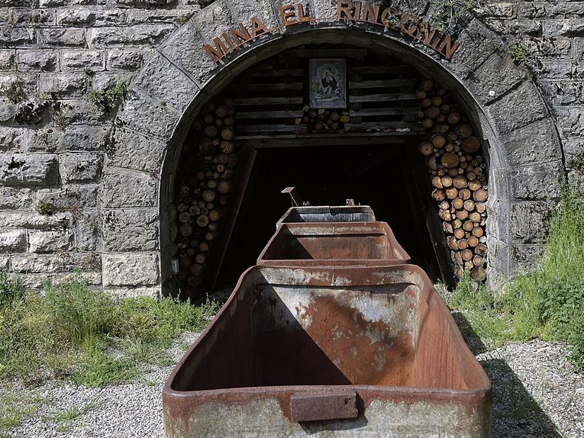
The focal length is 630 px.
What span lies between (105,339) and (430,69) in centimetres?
352

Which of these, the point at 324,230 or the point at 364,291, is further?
the point at 324,230

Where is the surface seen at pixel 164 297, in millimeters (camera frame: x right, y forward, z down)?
(-1087, 5483, 670)

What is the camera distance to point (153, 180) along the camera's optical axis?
5361mm

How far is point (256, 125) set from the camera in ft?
20.4

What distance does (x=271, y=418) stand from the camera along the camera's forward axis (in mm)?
1780

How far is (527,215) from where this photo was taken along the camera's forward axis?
17.2 feet

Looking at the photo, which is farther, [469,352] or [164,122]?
[164,122]

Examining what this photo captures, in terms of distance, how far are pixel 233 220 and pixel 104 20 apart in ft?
7.48

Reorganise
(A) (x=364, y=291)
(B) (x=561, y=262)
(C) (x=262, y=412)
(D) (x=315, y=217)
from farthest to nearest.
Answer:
(D) (x=315, y=217) → (B) (x=561, y=262) → (A) (x=364, y=291) → (C) (x=262, y=412)

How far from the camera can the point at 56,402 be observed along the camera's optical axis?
3.77 meters

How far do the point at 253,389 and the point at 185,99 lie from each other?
391cm

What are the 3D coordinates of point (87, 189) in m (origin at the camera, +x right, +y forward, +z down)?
(-1.72, 5.42, -0.25)

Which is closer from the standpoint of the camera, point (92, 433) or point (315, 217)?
point (92, 433)

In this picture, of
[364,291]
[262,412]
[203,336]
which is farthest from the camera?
[364,291]

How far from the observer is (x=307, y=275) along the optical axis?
304 centimetres

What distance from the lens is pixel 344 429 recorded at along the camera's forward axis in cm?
177

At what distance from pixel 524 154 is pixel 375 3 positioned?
177cm

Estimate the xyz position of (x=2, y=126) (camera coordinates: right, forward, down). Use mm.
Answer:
(-2412, 5413, -776)

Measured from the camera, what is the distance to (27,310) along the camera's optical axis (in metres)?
5.02

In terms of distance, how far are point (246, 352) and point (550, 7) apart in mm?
4084

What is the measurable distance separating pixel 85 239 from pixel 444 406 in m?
4.35

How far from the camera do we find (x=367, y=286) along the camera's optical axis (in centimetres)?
300
